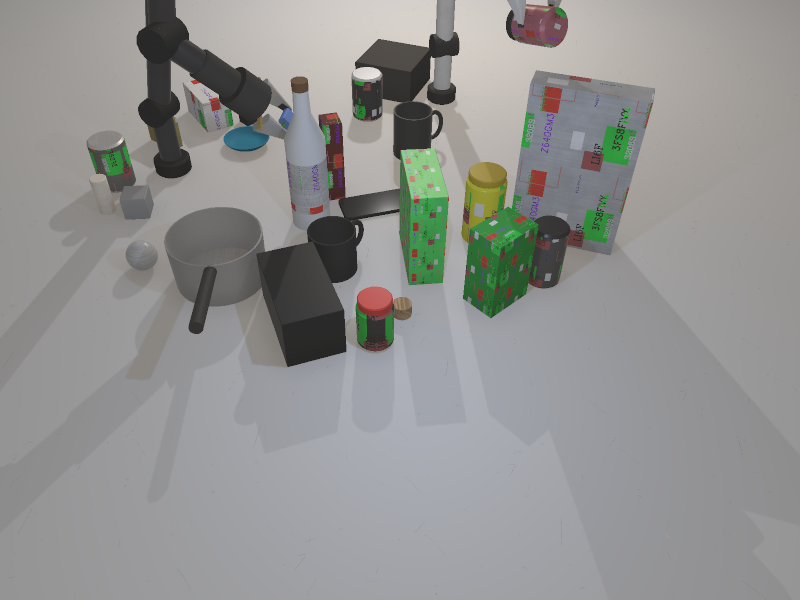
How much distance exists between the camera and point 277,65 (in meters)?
1.946

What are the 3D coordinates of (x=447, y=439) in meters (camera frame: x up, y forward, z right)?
(-0.207, 1.039, 0.070)

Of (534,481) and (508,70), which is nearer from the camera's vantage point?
(534,481)

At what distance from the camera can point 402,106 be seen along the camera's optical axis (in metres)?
1.580

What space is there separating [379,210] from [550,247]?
0.389m

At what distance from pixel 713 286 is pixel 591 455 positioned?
18.80 inches

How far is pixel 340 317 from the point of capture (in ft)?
3.627

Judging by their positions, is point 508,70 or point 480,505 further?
point 508,70

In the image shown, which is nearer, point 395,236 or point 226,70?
point 226,70

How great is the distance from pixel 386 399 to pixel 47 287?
0.667 metres

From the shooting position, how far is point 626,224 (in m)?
1.431

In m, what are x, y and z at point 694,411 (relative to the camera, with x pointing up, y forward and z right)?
(-0.172, 1.082, 0.454)

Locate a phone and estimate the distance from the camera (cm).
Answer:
[370, 204], 145.6 cm

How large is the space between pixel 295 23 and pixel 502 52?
64.7 cm

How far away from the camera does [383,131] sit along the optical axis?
169.1cm

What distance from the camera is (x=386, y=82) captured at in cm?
177.5

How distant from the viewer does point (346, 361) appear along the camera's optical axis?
1149mm

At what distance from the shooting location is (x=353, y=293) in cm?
126.9
